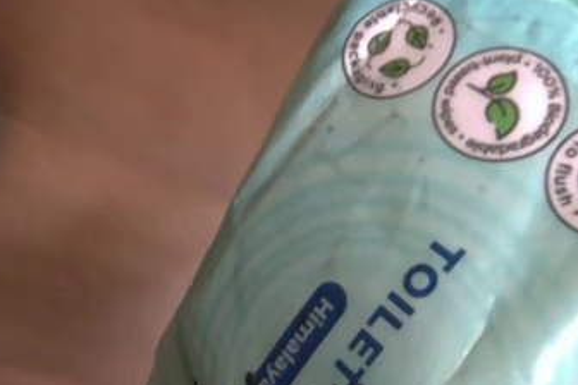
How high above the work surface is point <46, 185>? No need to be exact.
0in
